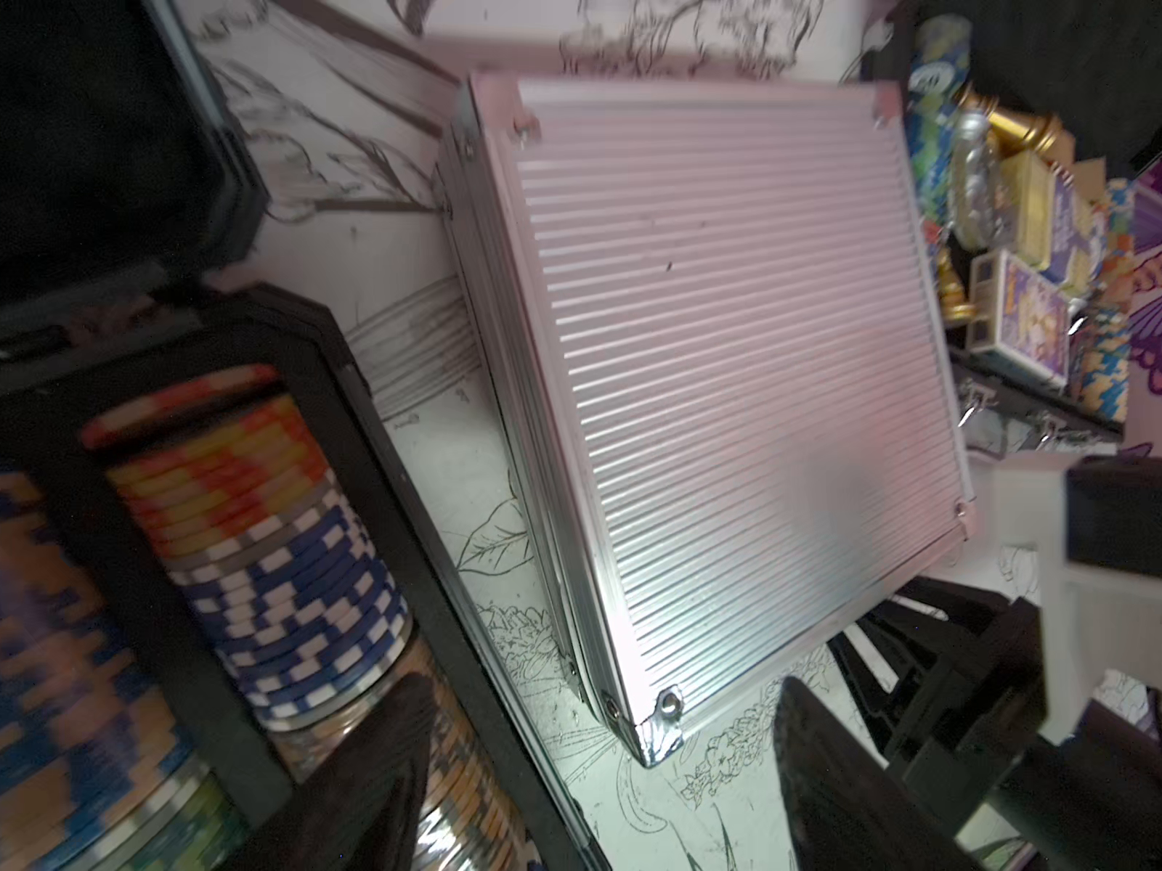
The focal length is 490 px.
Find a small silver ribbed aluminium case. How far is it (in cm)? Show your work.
Pixel: (724, 379)
Edges: (647, 80), (799, 653)
Size in the image = √((799 - 647)² + (653 - 80)²) = 593 px
True size ≈ 20.0 cm
Distance from the camera = focal length × true size / size in the image = 490 × 20.0 / 593 = 16.5 cm
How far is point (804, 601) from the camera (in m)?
0.187
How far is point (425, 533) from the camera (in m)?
0.138
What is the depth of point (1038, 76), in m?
0.342
